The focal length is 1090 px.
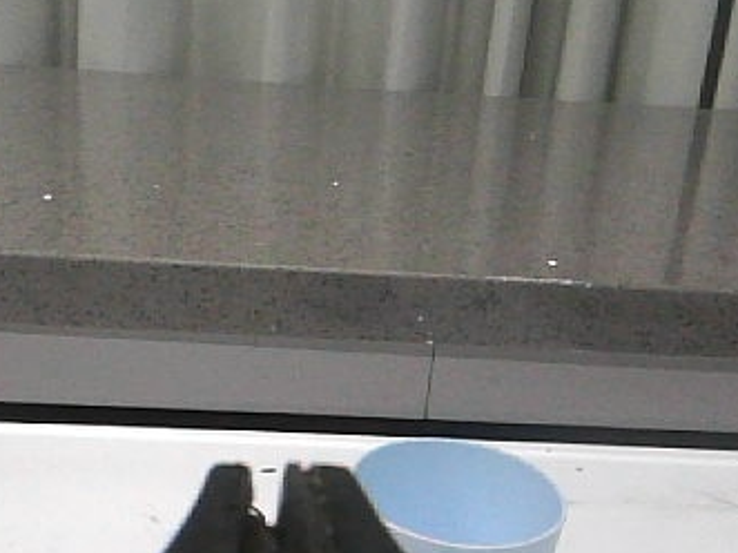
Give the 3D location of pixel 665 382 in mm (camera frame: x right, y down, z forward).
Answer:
(164, 59, 621)

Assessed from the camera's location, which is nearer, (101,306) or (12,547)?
(12,547)

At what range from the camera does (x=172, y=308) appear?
0.574 metres

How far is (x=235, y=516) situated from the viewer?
0.108 meters

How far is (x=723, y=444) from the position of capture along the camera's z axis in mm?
639

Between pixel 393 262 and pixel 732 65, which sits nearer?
pixel 393 262

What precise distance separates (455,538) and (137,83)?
2.515 ft

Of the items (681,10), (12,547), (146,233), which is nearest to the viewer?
(12,547)

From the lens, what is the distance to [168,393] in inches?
23.35

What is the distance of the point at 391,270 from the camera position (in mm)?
585

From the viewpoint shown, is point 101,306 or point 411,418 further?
point 411,418

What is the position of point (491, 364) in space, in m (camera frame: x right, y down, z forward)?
(0.067, 0.049, 0.609)

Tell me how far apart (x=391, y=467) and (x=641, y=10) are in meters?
0.913

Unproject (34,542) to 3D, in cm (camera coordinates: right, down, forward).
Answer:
(-14.8, 11.8, 47.4)

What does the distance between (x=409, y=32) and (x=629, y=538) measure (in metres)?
0.741

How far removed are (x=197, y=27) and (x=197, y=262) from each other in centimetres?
66.2

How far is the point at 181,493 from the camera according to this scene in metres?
0.526

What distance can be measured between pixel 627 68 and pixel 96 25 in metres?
0.576

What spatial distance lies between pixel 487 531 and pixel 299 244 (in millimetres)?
239

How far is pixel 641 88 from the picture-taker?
1.226m

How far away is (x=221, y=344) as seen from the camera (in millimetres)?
587

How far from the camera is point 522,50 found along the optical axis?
1196 millimetres

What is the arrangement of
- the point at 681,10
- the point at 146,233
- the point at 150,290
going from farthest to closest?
1. the point at 681,10
2. the point at 146,233
3. the point at 150,290
